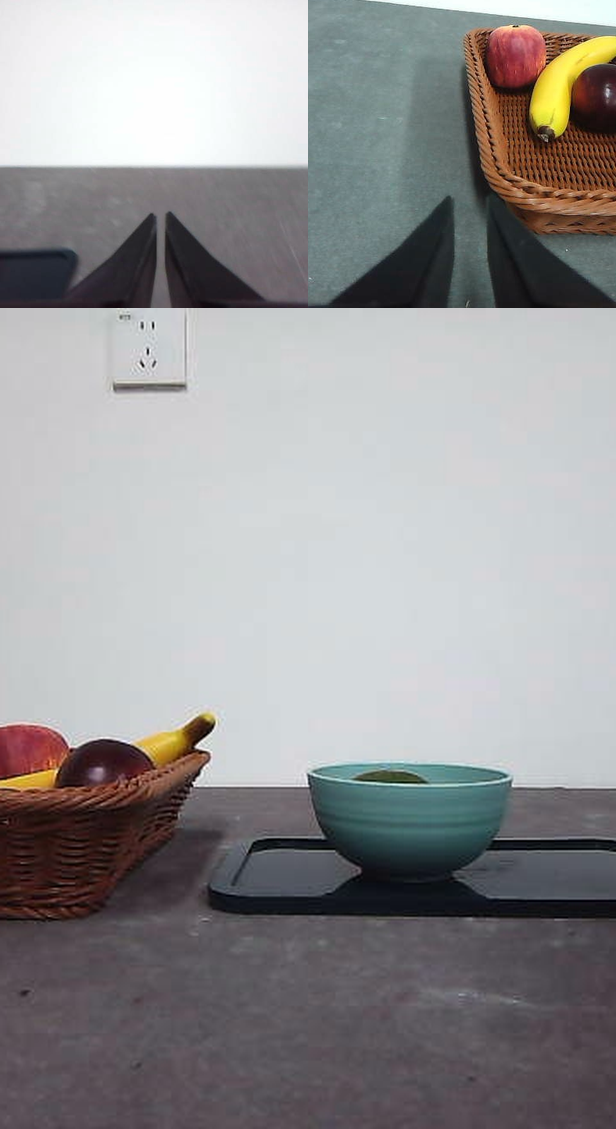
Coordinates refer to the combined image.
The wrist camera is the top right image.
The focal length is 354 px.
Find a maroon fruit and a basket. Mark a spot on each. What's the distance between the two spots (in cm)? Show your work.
Maroon fruit: pixel (606, 95), depth ≈ 33.4 cm
Basket: pixel (504, 167), depth ≈ 22.5 cm
Offset in the image plane ≈ 11.8 cm
Depth offset = 33.4 - 22.5 = 10.9 cm
Total distance = √(offset in the image plane² + depth offset²) = √(11.8² + 10.9²) = 16.1 cm
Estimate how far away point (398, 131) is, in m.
0.345
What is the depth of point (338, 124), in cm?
34.3
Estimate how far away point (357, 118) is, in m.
0.355
